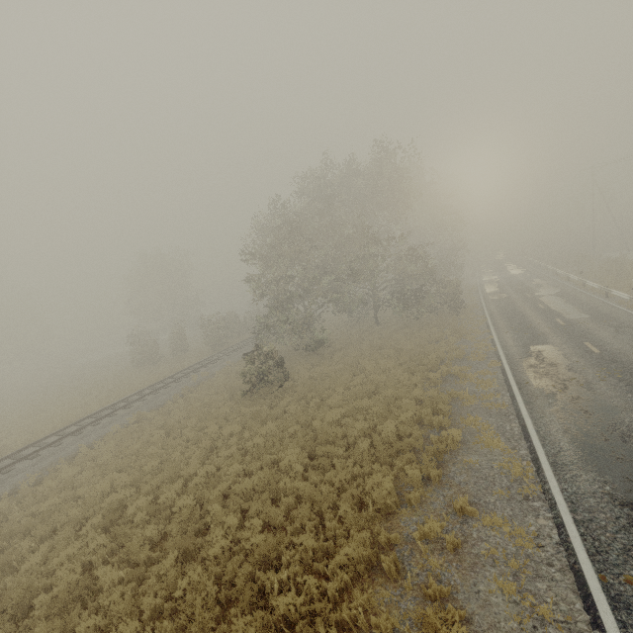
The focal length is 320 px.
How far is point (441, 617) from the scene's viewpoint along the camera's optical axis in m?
5.66

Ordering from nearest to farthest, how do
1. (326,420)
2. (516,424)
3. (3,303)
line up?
(516,424), (326,420), (3,303)

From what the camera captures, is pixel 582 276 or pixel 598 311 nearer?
pixel 598 311

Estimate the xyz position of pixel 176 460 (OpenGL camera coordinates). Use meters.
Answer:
(-5.75, -5.91, -13.00)

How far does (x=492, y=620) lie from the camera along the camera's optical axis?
17.9 ft

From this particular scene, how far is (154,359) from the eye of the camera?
3444 cm

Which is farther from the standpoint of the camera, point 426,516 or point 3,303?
point 3,303

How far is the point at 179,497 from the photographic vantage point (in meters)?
10.2

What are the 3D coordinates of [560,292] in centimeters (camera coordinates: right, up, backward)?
(2073, 206, -2691)

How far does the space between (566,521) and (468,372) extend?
30.5 feet

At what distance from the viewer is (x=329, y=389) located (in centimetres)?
1742

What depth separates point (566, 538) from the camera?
644 cm

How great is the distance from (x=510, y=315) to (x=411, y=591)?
21812 mm

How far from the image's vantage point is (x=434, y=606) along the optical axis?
5.82 meters

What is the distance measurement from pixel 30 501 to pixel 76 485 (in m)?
1.44

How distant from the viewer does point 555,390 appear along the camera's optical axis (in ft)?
38.8

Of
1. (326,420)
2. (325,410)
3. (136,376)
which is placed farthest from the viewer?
(136,376)

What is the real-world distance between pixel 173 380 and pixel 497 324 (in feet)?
78.0

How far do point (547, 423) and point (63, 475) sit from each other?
19.0m

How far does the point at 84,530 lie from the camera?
955 centimetres

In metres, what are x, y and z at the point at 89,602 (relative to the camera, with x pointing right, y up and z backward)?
(-5.17, -6.53, -7.21)

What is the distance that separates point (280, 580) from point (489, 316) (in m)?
23.1

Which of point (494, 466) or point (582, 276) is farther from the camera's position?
point (582, 276)
